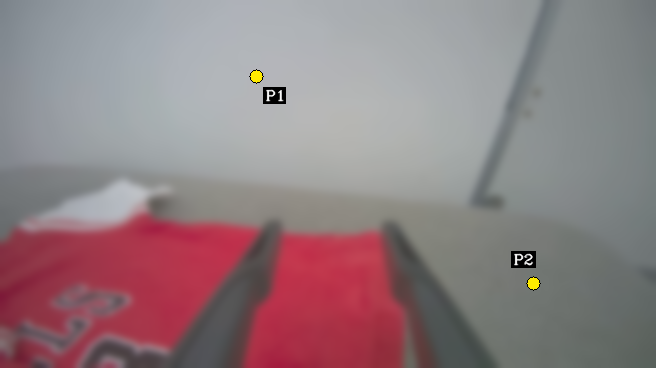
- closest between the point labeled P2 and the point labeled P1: the point labeled P2
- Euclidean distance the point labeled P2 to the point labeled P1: 481 mm
